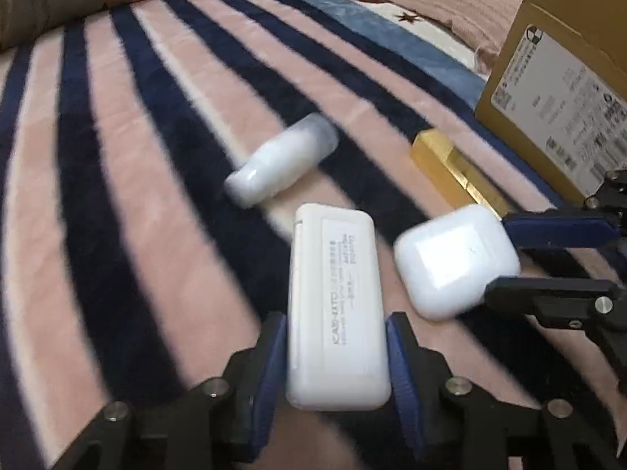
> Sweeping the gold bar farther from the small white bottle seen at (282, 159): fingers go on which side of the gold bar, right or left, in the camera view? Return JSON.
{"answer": "left"}
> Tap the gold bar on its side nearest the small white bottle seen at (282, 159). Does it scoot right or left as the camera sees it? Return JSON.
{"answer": "right"}
